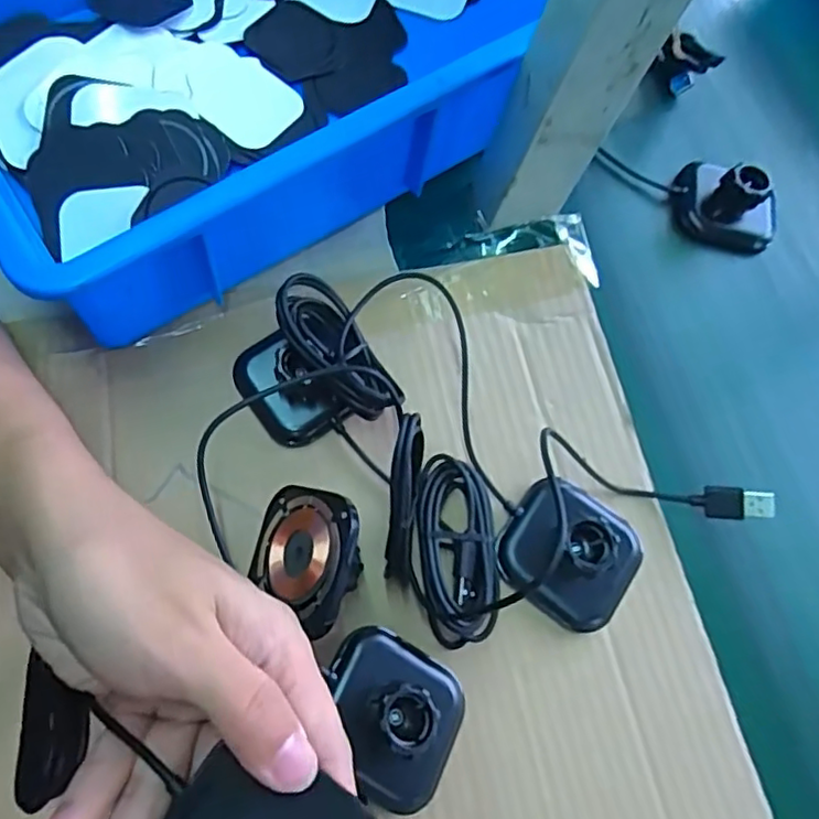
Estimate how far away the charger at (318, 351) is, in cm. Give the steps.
Edge pixels: (284, 282), (374, 421)
Physical size: about 8.2 cm
Size in pixels = sqrt((374 - 284)^2 + (421 - 282)^2) = 166 px
Focal length: about 670 px
Distance = focal length * physical size / size in pixels = 670 * 8.2 / 166 = 33.1 cm
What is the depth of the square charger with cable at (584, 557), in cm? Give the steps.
Edge pixels: (510, 519), (625, 594)
Physical size: about 6.3 cm
Size in pixels = sqrt((625 - 510)^2 + (594 - 519)^2) = 137 px
Distance = focal length * physical size / size in pixels = 670 * 6.3 / 137 = 30.8 cm
